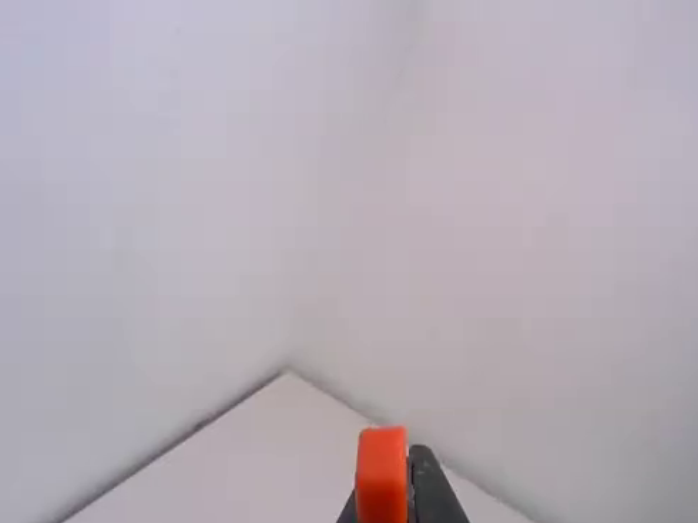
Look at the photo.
1. From the camera's viewpoint, is the surface at (x=577, y=140) closer in than the surface at (x=184, y=47)?
no
2. Assess if the surface at (x=220, y=126) is at a larger distance from the camera than the surface at (x=496, y=228).
no
3. I want to know how far the surface at (x=577, y=140) is from the surface at (x=184, y=47). Give it in centimeters. Reply in plain English.
approx 56.8 centimeters
4. Need the closer of the surface at (x=269, y=187) and the surface at (x=100, y=46) to the camera. Reply in plain English.
Closer: the surface at (x=100, y=46)
5. i need the depth for the surface at (x=663, y=111)
Give it in centimeters. Reply in plain English.
Roughly 74.2 centimeters.
6. How far is it from the surface at (x=100, y=46) over to the surface at (x=496, y=228) in centimeters? Reply in plain English.
They're about 61.7 centimeters apart.
